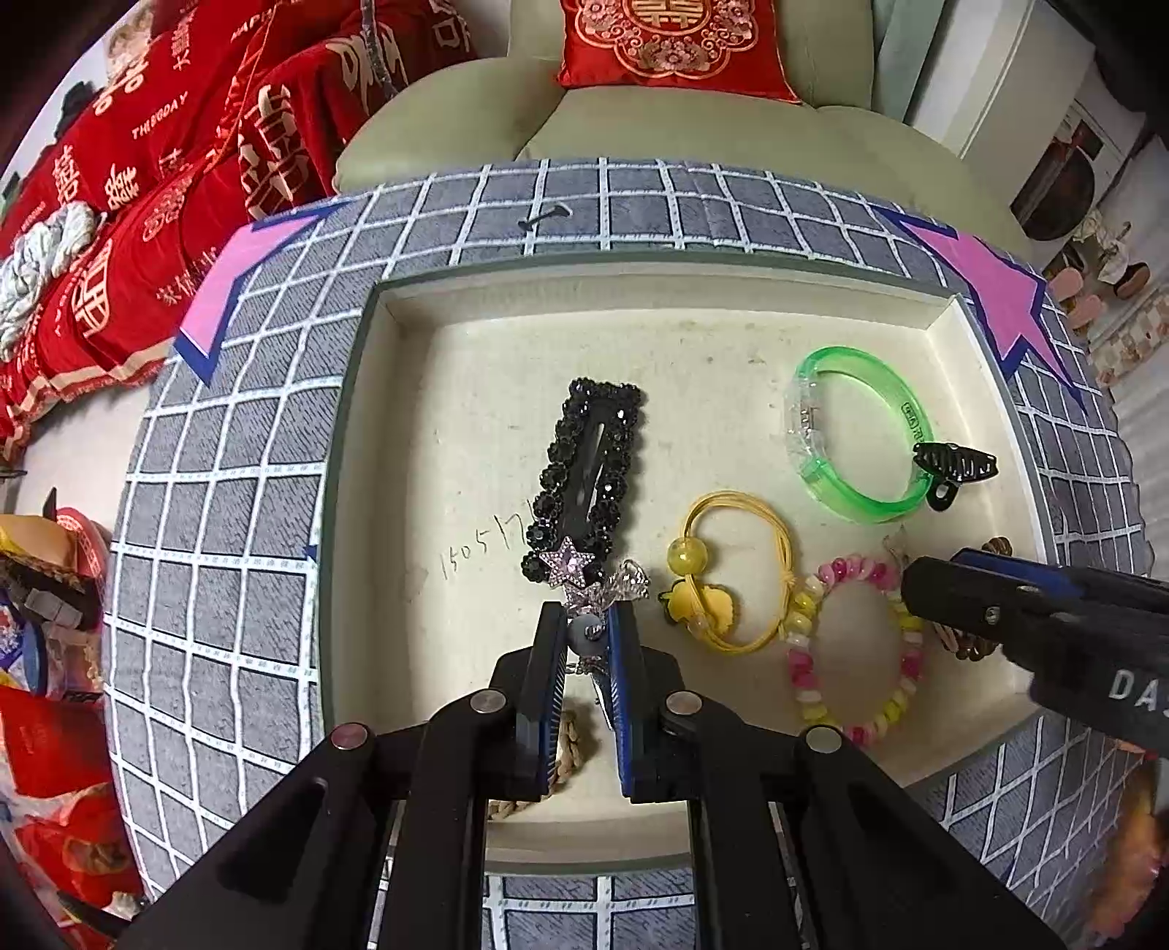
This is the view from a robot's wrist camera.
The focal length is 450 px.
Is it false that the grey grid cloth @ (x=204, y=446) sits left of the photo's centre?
no
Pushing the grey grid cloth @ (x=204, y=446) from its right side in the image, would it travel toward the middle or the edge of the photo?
the edge
